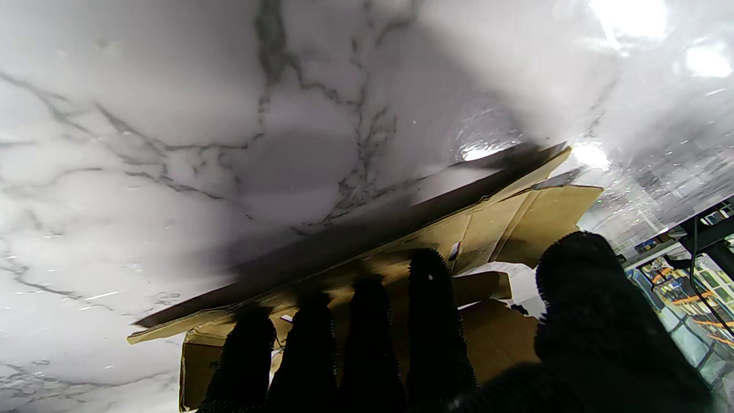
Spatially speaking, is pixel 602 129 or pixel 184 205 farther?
pixel 602 129

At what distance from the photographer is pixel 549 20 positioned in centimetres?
6.9

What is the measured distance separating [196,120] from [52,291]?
0.072 metres

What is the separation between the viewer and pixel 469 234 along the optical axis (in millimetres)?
141

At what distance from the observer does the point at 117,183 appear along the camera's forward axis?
0.210 ft

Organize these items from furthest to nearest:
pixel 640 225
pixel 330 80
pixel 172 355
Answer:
pixel 640 225 > pixel 172 355 > pixel 330 80

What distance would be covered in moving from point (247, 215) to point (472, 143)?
71 mm

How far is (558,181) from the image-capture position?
14.6cm

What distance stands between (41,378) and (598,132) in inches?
10.03

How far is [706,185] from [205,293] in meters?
0.497

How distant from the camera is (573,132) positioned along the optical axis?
0.387 feet

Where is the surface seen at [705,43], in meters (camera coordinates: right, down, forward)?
(0.113, -0.054, 0.099)

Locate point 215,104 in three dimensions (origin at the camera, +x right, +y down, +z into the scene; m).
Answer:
(-0.027, -0.019, 0.057)

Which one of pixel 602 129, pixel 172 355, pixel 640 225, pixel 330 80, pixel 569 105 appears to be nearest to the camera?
pixel 330 80

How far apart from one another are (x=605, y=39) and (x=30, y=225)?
142 millimetres

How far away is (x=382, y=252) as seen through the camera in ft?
0.394

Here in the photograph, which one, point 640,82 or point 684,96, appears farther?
point 684,96

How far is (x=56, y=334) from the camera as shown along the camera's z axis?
0.343 feet

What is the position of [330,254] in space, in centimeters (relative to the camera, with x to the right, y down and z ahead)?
(-1.2, 1.7, 12.1)

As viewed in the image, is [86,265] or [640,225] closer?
[86,265]

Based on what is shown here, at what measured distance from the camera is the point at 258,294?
12.2 centimetres

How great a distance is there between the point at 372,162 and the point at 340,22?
0.132ft

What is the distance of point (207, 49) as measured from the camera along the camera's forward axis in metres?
0.049
